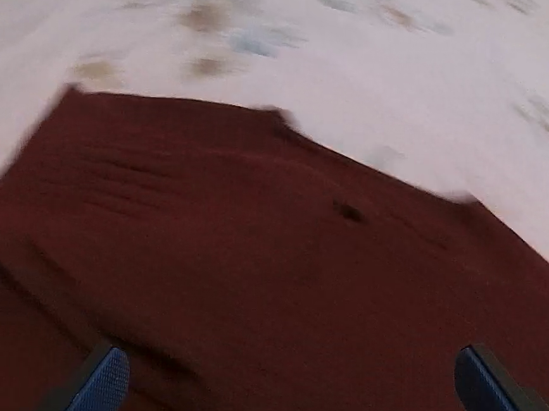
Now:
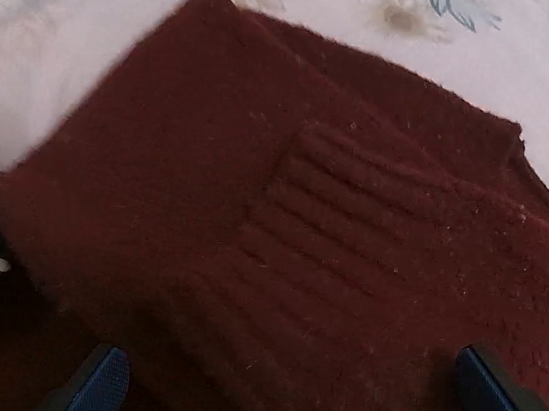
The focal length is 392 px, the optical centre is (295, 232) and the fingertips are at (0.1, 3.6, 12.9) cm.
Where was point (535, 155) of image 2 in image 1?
[318, 125]
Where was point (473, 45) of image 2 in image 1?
[271, 67]
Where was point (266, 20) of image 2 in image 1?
[108, 96]
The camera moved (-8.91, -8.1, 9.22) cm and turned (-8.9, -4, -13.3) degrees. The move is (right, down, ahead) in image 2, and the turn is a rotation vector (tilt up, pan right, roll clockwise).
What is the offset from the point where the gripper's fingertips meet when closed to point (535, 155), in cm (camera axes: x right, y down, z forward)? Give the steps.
Same point in image 1: (318, 125)
Lens distortion: too large to triangulate
Depth by eye ≈ 21.3 cm
Right of the camera ≈ 15.4 cm
Down from the camera ≈ -4.9 cm
From the fingertips = (right, down, depth) - fingertips = (15.4, -4.9, 21.3) - (0.1, 3.6, 12.9) = (15.3, -8.5, 8.4) cm
Between the fingers? no
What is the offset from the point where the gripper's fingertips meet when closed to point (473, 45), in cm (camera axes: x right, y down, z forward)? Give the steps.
Same point in image 1: (271, 67)
Lens distortion: too large to triangulate
Depth by eye ≈ 24.5 cm
Right of the camera ≈ 13.2 cm
Down from the camera ≈ -14.0 cm
From the fingertips = (right, down, depth) - fingertips = (13.2, -14.0, 24.5) - (0.1, 3.6, 12.9) = (13.1, -17.6, 11.6) cm
Between the fingers? no
